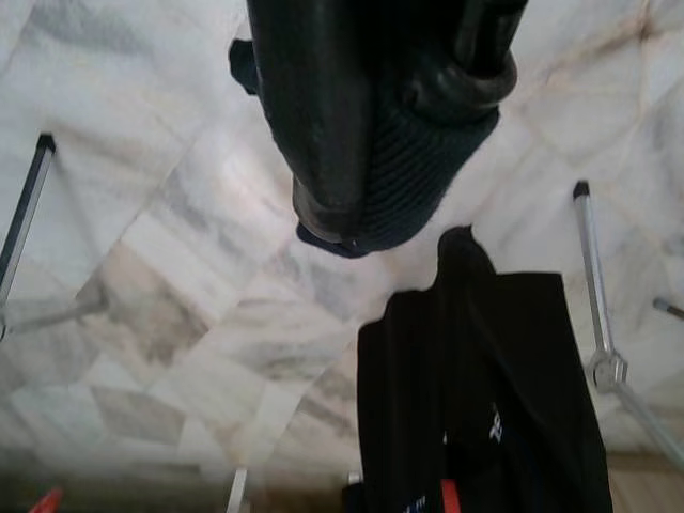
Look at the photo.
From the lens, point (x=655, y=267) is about 960 mm away.
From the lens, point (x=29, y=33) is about 721 mm away.
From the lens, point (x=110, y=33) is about 718 mm away.
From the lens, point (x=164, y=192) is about 882 mm away.
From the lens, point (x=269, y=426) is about 1340 mm away.
